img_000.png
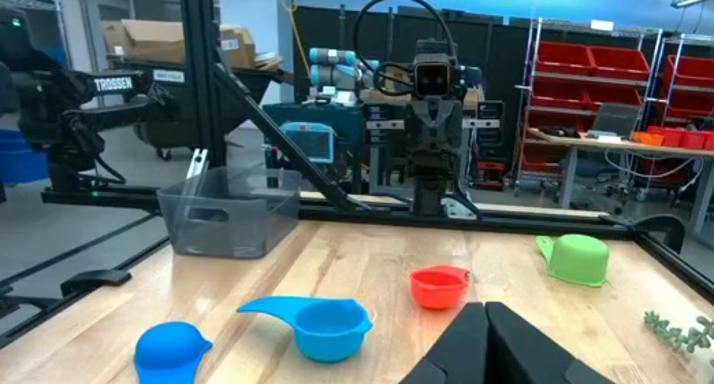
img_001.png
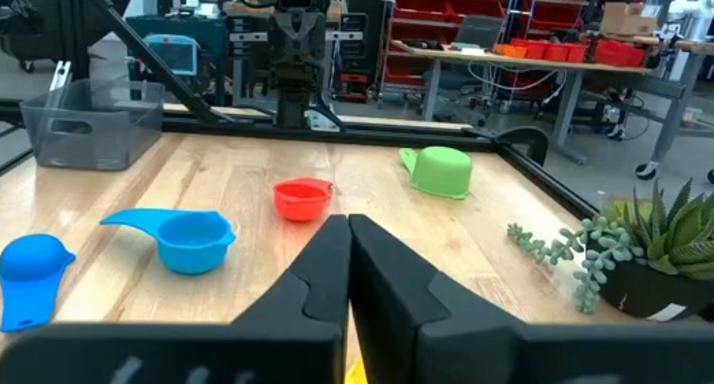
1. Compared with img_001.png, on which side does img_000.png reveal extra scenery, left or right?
Left
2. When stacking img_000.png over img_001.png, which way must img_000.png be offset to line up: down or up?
Up
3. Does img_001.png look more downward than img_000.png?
Yes
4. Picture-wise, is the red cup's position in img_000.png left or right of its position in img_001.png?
Right
